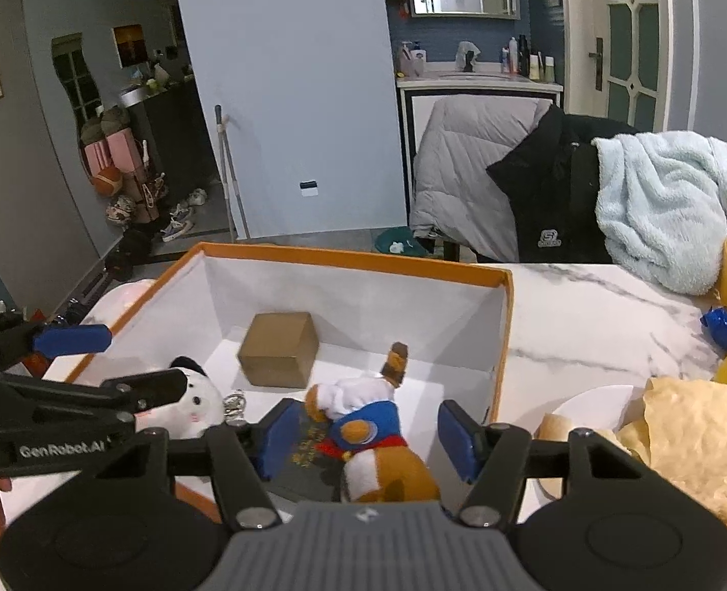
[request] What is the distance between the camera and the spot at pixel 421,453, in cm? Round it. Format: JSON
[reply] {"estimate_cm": 28}
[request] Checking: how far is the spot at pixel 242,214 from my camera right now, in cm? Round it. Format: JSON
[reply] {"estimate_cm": 182}
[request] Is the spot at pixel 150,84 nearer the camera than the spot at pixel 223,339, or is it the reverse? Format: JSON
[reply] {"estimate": "spot at pixel 223,339"}
